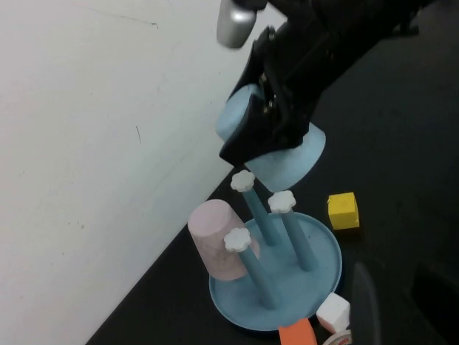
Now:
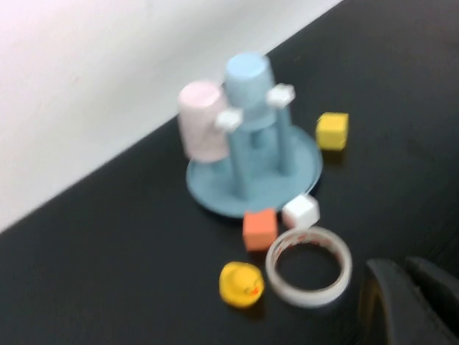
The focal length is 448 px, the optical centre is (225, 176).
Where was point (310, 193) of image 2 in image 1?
[338, 289]
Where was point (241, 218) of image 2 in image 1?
[276, 331]
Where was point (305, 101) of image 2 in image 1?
[307, 184]
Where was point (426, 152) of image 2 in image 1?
[442, 215]
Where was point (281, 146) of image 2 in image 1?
[296, 245]
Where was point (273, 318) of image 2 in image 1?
out of view
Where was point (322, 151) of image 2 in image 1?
[338, 234]
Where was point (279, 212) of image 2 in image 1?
[314, 316]
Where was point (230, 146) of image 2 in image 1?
[245, 264]
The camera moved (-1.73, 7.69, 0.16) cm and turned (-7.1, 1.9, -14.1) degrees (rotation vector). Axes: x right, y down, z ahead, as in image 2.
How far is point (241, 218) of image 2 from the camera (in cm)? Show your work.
In image 1: (276, 331)
Lens distortion: small
Without the rotation = (276, 331) rotated by (7.1, -1.9, 14.1) degrees = (228, 277)
Disparity in y = 277 − 218 = 59 px
Pixels from centre = 277 − 176 = 101 px
Depth = (focal length × move down − pixels from centre × move ahead) ÷ disparity = (448 × 7.69 − 101 × 0.16) ÷ 59 = (3445.12 − 16.16) ÷ 59 = 3428.96 ÷ 59 = 58.1 cm
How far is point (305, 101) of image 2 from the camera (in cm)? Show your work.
In image 1: (307, 184)
Lens distortion: small
Without the rotation = (307, 184) rotated by (7.1, -1.9, 14.1) degrees = (294, 147)
Disparity in y = 147 − 101 = 46 px
Pixels from centre = 147 − 176 = -29 px
Depth = (focal length × move down − pixels from centre × move ahead) ÷ disparity = (448 × 7.69 − (-29) × 0.16) ÷ 46 = (3445.12 − (-4.64)) ÷ 46 = 3449.76 ÷ 46 = 75.0 cm
